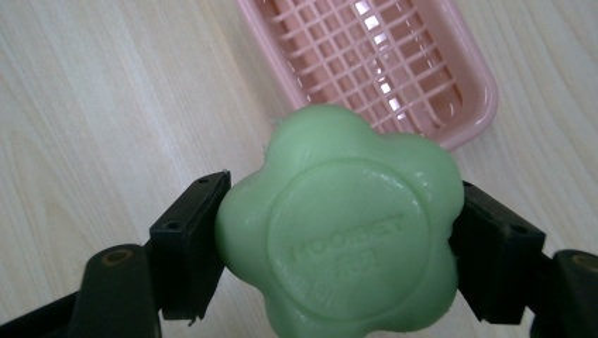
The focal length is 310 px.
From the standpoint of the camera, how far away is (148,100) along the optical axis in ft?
0.55

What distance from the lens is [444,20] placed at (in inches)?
5.37

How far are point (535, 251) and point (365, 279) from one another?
36 mm

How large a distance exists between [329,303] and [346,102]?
10.8 centimetres

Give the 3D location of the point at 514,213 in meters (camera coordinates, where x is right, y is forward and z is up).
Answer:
(0.050, 0.071, -0.010)

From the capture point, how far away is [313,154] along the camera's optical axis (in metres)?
0.07

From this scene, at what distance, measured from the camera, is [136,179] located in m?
0.17

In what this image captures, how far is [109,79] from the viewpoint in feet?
0.55

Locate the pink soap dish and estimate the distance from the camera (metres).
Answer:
(381, 64), 0.152 metres

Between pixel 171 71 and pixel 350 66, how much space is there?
0.10 metres

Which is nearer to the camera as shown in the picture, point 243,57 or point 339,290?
point 339,290

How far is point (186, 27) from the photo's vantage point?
0.545 ft

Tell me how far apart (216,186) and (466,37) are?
0.413 ft

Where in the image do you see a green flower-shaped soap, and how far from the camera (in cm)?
(339,233), 6.7 cm

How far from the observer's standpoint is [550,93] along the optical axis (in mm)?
166

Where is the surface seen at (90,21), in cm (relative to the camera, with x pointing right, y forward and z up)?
(-11.4, 16.7, 8.1)

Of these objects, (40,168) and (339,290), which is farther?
(40,168)

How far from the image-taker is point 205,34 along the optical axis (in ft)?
0.55

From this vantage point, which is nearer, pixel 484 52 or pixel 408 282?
pixel 408 282
